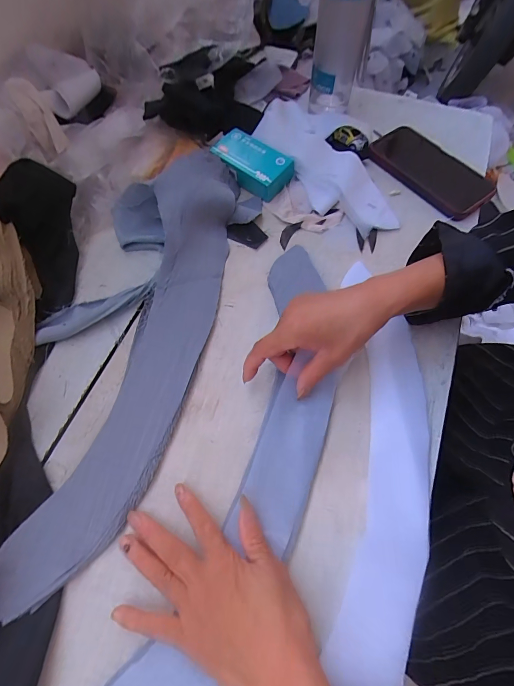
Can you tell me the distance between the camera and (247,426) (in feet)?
1.075

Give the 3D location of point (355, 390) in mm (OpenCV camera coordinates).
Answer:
(96, 46, 329)

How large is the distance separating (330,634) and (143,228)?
44.0 cm

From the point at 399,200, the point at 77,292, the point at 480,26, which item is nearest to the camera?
the point at 77,292

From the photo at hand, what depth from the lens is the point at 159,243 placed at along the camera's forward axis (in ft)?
1.352

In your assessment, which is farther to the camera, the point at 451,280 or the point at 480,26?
the point at 480,26

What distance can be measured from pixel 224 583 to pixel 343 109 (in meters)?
0.616

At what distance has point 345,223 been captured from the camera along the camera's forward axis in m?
0.425

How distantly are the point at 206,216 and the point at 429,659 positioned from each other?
0.527 metres

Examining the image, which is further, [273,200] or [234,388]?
[273,200]

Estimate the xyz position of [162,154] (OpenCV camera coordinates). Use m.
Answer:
(-0.117, -0.234, 0.417)

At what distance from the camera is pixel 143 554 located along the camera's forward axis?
0.270 metres

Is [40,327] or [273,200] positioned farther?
[273,200]

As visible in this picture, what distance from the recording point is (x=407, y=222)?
0.423 meters

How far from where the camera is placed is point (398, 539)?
0.281 meters

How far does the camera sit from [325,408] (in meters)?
0.321

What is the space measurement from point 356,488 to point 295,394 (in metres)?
0.098

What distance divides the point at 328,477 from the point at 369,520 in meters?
0.047

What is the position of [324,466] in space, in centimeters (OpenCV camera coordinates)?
(6.2, 11.4, 30.9)

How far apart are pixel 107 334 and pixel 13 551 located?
0.205m

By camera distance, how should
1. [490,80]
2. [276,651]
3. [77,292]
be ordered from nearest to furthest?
[276,651] → [77,292] → [490,80]

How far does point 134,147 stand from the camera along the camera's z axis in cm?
41.4

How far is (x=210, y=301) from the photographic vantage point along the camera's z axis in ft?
1.246
